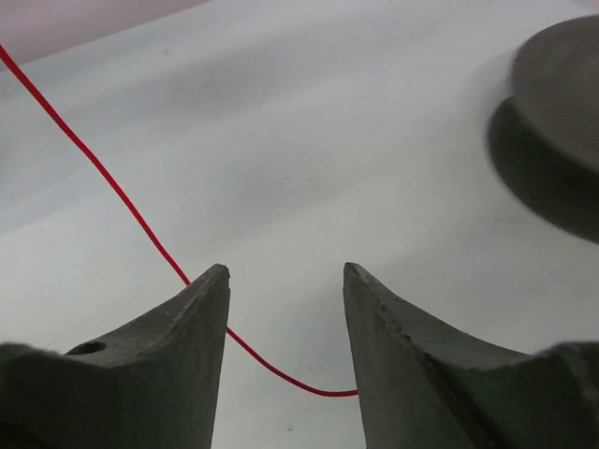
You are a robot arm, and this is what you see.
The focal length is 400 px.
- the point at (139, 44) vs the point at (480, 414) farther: point at (139, 44)
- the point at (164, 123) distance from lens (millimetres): 418
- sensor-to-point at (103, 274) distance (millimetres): 318
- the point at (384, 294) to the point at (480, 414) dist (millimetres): 59
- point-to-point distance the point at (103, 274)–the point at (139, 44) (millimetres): 340
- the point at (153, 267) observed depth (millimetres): 317
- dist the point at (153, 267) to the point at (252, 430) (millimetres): 146
